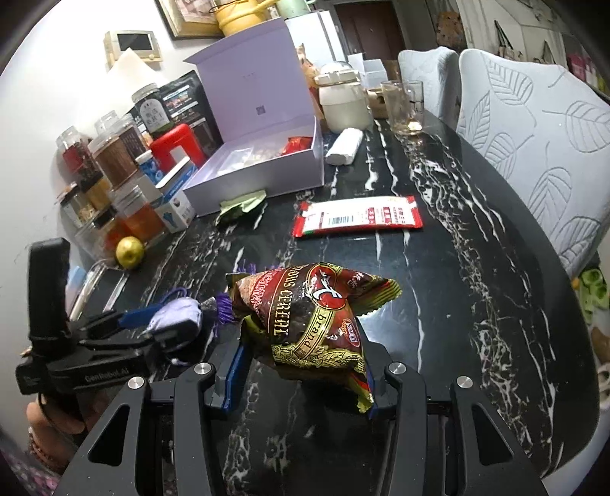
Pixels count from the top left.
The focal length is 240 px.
Guess how far pixel [488, 304] is from the lens.
a: 0.379m
b: 0.141m
c: 0.231m
d: 0.086m
b

Say the depth of pixel [181, 184].
a: 0.695m
b: 0.355m
b

Could you estimate how far pixel [323, 276] is from the camera?
a: 0.064m
b: 0.097m
b

How much distance lies between pixel [332, 134] and pixel [181, 184], point to point?
a: 0.332m
b: 0.175m
a

How far is pixel [252, 303] from where the picture was taken?
a: 0.094m
b: 0.316m
c: 0.052m
d: 0.173m
a

How far into the scene is pixel [332, 134], counting from the camera?
a: 0.464m
b: 0.743m
a

Along the viewing direction, how far away is pixel [304, 229]?
a: 0.096m
b: 0.157m
c: 0.419m
d: 0.256m
d

